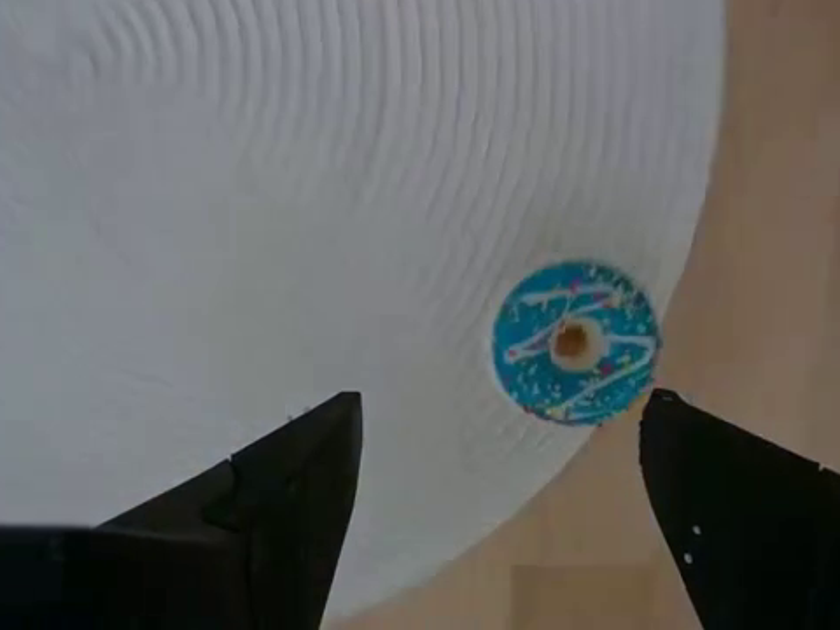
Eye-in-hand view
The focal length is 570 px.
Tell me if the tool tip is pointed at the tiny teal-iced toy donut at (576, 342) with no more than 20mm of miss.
no
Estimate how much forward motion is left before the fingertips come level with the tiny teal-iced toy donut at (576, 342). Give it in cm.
Approximately 4.9cm.
